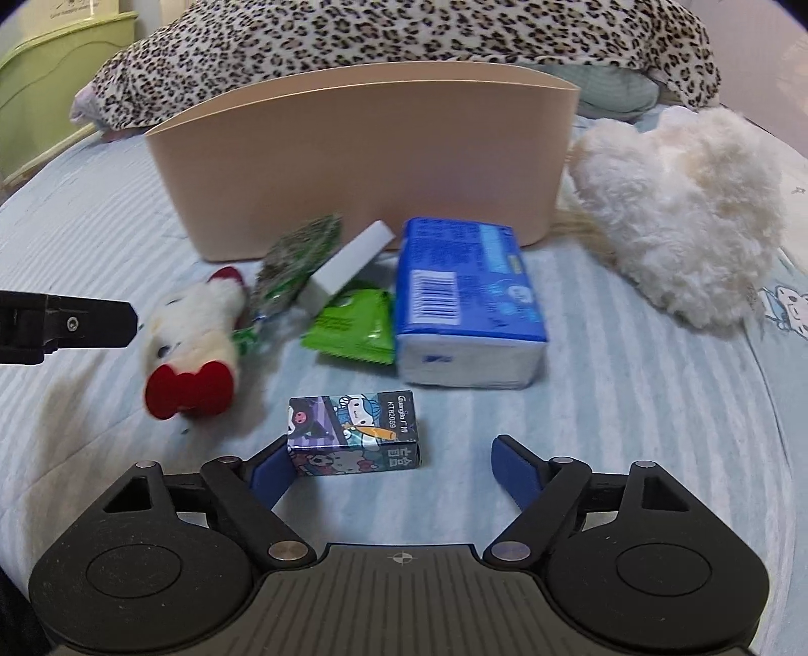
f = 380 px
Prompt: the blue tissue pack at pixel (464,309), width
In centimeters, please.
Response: About 6.8 cm

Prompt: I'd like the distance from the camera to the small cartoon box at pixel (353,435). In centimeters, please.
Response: About 12.5 cm

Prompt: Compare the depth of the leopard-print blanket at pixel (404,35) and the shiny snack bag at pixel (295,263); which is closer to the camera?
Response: The shiny snack bag

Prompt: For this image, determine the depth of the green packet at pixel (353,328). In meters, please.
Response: About 0.187 m

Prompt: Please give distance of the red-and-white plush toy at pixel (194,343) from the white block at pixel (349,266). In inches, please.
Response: About 3.6 in

